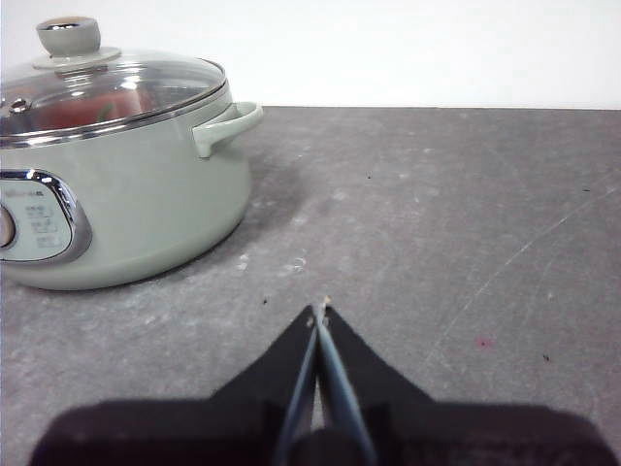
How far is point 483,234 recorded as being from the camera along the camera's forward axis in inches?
15.60

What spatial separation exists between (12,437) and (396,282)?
27.0cm

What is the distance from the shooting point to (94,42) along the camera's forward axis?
1.189ft

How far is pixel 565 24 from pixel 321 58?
373 mm

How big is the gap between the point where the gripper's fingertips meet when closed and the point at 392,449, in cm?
7.8

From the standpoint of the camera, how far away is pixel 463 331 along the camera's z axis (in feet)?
0.975

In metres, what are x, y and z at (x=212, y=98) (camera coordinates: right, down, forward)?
(-0.086, -0.108, 0.355)

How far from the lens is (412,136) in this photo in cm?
62.8

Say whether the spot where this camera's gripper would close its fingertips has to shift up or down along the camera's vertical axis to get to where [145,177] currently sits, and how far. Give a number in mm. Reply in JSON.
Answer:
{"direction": "up", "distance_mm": 65}

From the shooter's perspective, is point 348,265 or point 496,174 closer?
point 348,265

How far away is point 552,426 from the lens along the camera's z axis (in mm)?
55

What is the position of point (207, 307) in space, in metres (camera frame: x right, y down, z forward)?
(-0.086, 0.059, 0.340)

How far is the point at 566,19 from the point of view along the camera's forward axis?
626mm

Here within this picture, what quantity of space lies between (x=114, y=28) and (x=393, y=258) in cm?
76.6

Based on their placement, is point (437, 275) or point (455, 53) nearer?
point (437, 275)

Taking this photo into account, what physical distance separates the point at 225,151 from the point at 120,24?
2.090ft

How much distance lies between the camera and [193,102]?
1.109ft

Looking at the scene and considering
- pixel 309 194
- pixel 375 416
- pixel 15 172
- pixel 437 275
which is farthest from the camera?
pixel 309 194

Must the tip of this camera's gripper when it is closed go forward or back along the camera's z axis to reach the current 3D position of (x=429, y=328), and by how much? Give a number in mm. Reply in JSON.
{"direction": "forward", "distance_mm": 169}

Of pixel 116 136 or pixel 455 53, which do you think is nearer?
pixel 116 136

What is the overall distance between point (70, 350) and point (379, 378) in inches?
11.65

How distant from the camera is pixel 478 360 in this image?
27.6 centimetres

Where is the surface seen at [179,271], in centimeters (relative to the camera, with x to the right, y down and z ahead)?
(-12.2, 3.5, 38.3)

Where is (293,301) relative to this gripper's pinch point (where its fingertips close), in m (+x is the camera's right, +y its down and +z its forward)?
(-0.019, 0.028, 0.204)

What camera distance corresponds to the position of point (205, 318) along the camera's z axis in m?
0.328

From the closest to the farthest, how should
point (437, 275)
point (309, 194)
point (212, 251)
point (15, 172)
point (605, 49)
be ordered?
1. point (15, 172)
2. point (437, 275)
3. point (212, 251)
4. point (309, 194)
5. point (605, 49)

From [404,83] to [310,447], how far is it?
0.726 m
